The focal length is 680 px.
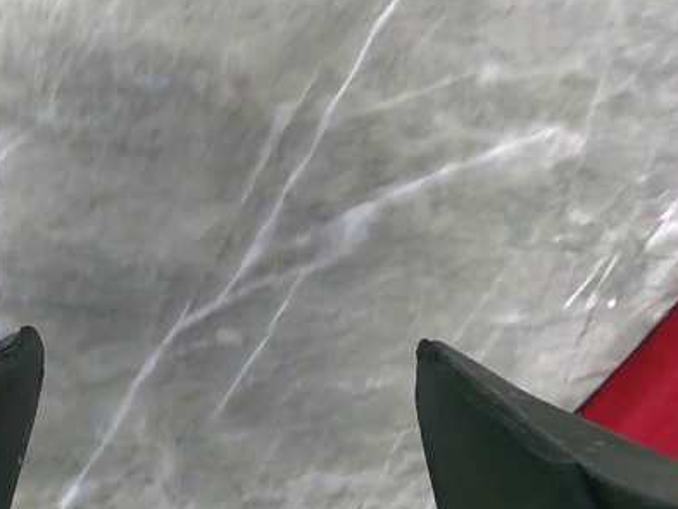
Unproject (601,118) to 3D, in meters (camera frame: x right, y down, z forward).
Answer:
(0.092, -0.048, 0.254)

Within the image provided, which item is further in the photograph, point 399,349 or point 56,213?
point 399,349

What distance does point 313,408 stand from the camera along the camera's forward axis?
242 millimetres

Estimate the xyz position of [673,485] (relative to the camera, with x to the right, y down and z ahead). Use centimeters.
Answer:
(3.5, 2.5, 7.6)

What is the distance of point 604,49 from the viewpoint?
246 millimetres

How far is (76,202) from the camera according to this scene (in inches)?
7.45

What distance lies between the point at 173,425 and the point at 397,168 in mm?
114

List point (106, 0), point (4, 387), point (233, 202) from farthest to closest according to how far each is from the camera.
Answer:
1. point (233, 202)
2. point (106, 0)
3. point (4, 387)

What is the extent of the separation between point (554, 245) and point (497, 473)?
174mm

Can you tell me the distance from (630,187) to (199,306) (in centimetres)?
16.8

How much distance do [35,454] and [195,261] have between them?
0.08 m

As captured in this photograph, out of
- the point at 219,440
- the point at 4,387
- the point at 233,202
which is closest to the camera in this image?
the point at 4,387

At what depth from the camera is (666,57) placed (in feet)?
0.84

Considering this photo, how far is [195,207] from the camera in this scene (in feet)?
0.67

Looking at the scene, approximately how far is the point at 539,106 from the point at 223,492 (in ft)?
0.57

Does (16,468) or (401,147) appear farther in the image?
(401,147)

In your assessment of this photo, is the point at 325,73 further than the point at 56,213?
Yes

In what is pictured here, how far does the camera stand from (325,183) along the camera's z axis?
0.22 meters

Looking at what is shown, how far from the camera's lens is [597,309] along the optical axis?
28.1 centimetres

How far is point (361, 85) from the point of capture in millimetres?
214

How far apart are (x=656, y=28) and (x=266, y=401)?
189 mm

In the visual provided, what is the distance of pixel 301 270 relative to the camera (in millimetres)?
224

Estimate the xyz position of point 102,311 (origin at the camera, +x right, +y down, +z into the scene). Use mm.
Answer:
(-73, 18, 201)
